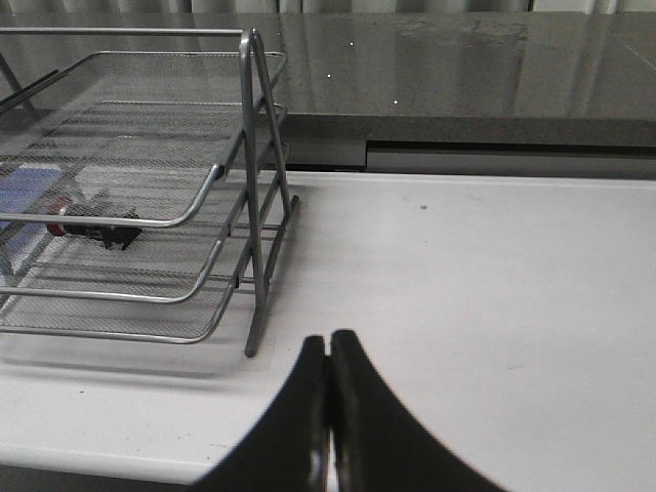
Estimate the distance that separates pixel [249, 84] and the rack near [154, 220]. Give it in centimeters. 15.0 centimeters
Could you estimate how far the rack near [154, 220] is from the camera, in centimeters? 38.8 centimeters
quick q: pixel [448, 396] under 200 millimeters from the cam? No
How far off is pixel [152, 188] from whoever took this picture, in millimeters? 436 millimeters
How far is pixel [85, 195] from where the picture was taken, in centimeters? 43.7 centimeters
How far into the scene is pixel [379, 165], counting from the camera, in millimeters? 754 millimeters
